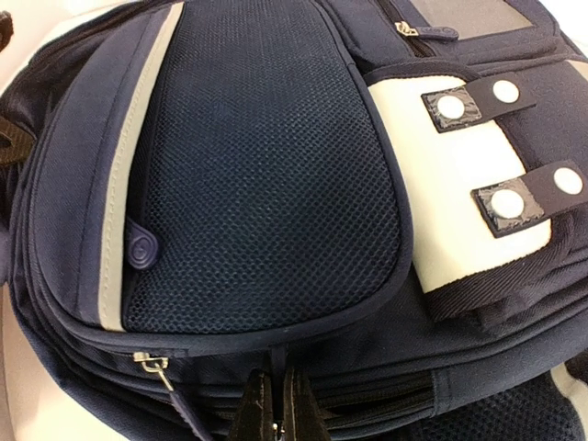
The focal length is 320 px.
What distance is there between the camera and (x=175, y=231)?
4.81 inches

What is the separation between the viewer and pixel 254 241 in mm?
118

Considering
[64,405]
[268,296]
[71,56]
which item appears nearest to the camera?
[268,296]

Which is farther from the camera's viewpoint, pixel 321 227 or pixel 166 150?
pixel 166 150

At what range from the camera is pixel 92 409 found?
12.3 cm

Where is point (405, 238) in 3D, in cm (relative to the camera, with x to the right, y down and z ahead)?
(4.5, 0.7, 11.4)

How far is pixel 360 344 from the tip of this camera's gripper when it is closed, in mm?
37

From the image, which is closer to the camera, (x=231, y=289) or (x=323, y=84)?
(x=231, y=289)

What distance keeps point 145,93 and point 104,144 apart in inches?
1.41

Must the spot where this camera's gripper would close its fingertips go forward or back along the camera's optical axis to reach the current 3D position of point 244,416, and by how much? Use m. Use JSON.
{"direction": "back", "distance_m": 0.028}

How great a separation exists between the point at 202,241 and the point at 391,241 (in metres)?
0.072

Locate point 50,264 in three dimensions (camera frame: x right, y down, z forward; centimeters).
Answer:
(-11.0, 2.0, 11.8)

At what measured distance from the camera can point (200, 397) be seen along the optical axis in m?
0.113

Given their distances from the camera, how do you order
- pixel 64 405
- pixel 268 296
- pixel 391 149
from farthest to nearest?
pixel 64 405
pixel 391 149
pixel 268 296

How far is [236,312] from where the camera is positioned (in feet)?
0.350

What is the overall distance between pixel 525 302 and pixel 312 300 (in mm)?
100

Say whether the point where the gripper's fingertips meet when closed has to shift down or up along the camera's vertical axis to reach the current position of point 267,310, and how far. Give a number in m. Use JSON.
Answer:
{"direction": "up", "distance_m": 0.020}

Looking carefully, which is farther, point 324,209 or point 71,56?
point 71,56

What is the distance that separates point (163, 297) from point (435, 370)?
11.6cm

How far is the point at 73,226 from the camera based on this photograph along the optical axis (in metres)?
0.123

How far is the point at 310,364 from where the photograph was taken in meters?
0.114

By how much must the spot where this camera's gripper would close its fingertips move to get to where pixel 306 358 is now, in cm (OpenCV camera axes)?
(0.5, 0.2, 2.1)

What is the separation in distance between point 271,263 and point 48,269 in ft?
0.347

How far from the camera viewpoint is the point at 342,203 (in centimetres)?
12.1

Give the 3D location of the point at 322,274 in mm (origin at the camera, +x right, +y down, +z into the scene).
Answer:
(12, 19, 111)

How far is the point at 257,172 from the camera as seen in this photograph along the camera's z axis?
129 mm

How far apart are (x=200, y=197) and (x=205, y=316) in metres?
0.048
